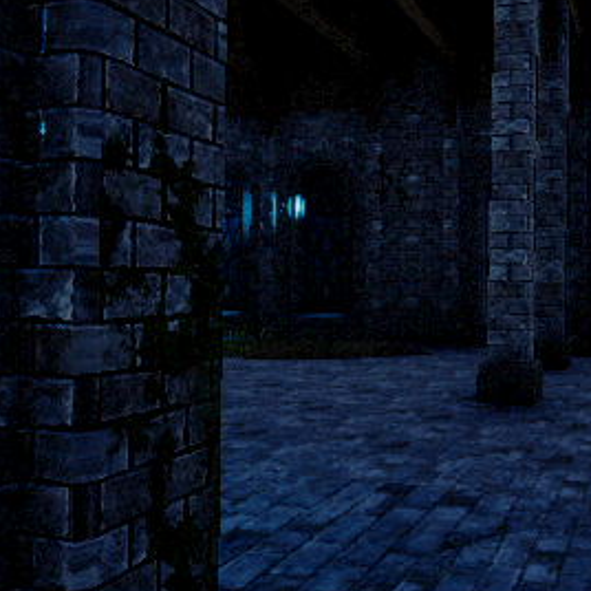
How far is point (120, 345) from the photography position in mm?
2719

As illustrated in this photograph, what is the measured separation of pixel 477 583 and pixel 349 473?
219cm

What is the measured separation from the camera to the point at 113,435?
270 centimetres

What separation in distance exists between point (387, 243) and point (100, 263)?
15160 mm

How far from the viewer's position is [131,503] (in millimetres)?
2792

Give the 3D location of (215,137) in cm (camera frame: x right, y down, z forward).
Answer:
(-32, -70, 320)

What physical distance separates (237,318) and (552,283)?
30.5ft

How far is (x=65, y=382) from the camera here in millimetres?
2616

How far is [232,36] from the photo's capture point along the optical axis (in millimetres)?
18871

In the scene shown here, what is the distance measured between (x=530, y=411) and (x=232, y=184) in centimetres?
1350

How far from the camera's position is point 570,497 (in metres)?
4.74

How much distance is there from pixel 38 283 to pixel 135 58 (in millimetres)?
893

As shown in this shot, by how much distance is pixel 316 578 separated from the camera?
12.0ft

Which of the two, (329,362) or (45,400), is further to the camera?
(329,362)

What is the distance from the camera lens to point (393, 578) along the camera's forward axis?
3.57m

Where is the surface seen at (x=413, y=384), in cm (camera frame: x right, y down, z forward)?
(181, 132, 1034)

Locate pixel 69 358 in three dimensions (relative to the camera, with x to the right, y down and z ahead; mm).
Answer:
(-741, 213, 2607)

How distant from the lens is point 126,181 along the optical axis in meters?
2.73

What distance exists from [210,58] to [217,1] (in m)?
0.27
